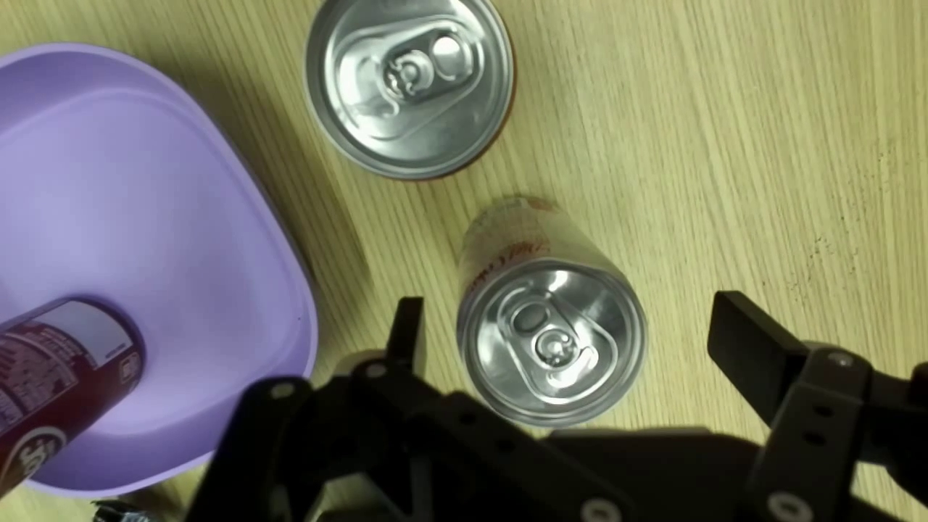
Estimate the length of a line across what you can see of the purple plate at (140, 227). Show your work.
Physical size: about 18.4 cm
Edges: (107, 49), (186, 468)
Apparent size = sqrt((186 - 107)^2 + (468 - 49)^2) = 426 px
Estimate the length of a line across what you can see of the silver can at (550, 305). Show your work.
Physical size: about 5.4 cm
Edges: (473, 381), (603, 255)
Apparent size = sqrt((603 - 473)^2 + (381 - 255)^2) = 181 px
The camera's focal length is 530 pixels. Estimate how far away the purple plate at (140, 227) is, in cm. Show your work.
Depth = focal length * physical size / apparent size = 530 * 18.4 / 426 = 22.9 cm
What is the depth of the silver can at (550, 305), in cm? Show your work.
Depth = focal length * physical size / apparent size = 530 * 5.4 / 181 = 15.8 cm
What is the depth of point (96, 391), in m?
0.23
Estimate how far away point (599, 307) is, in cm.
15.2
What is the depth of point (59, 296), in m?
0.26
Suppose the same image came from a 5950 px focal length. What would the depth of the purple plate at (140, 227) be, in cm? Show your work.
Depth = focal length * physical size / apparent size = 5950 * 18.4 / 426 = 257.0 cm
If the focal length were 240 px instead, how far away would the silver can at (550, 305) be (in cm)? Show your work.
Depth = focal length * physical size / apparent size = 240 * 5.4 / 181 = 7.2 cm
